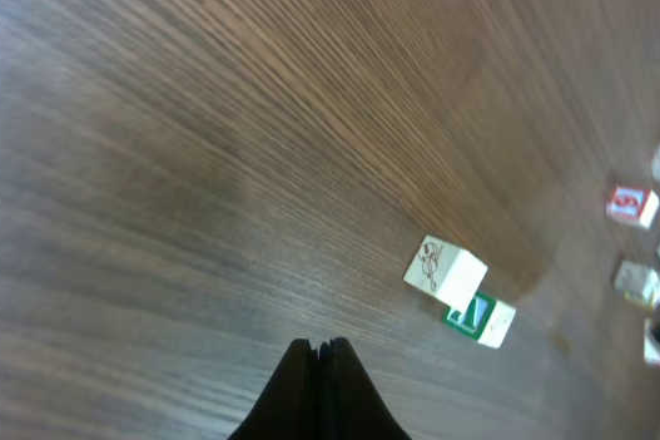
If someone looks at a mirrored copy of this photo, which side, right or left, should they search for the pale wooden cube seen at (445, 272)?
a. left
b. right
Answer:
a.
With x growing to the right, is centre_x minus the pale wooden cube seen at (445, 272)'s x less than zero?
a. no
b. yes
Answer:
b.
